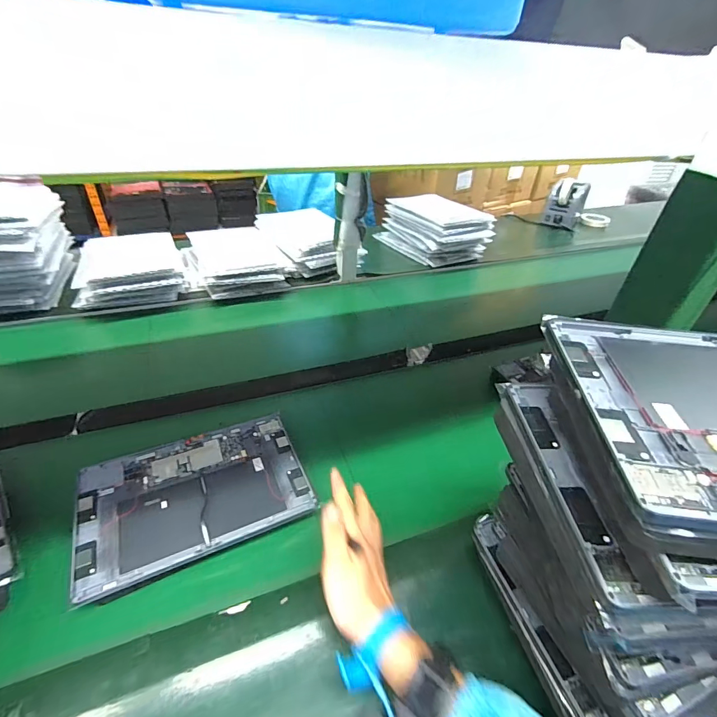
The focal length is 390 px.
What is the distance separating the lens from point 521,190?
1.69m

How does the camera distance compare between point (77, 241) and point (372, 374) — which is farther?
point (77, 241)

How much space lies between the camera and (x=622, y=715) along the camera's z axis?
25.7 centimetres

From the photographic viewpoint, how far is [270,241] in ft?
3.31

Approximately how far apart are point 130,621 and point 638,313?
54.3cm

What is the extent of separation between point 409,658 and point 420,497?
0.19 m

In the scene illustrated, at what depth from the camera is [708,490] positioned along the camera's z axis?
18.6 centimetres

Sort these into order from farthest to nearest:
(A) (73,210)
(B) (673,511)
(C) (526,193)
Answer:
(A) (73,210) → (C) (526,193) → (B) (673,511)

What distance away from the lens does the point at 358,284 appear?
1.00 metres

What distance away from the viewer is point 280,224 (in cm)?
109.1

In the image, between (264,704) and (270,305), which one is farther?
(270,305)

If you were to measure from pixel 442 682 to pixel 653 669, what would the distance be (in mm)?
140

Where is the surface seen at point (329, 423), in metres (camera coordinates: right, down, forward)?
(-0.049, 0.110, 0.654)

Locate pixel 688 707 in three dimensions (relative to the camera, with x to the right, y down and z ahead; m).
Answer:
(0.220, 0.232, 0.258)

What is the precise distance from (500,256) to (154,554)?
172.6cm

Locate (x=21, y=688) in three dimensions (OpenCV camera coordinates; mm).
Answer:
(-288, 282, 331)

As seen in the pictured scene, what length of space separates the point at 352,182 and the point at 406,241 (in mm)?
338

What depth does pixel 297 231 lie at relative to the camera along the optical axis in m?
1.05

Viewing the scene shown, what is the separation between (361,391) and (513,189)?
1.38 m

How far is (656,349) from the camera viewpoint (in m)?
0.34

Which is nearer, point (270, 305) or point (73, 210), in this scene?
point (270, 305)

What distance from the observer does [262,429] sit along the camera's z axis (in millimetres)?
555

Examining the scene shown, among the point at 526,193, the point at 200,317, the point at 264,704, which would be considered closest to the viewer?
the point at 264,704
